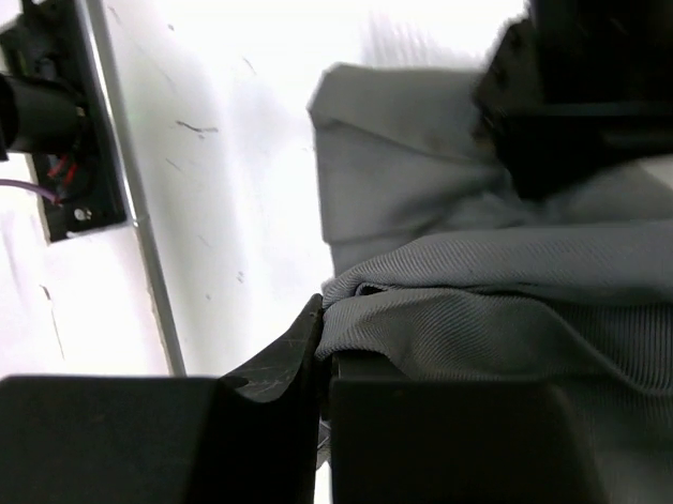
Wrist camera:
Looking at the spot at pixel (513, 386) and the spot at pixel (489, 51), what sits nearer the lens is the spot at pixel (513, 386).
The camera's distance to the spot at pixel (181, 18) is greater than its distance to the spot at pixel (357, 167) by fifty-seven millimetres.
Comparing the spot at pixel (323, 362) with the spot at pixel (205, 196), the nearer to the camera is the spot at pixel (323, 362).
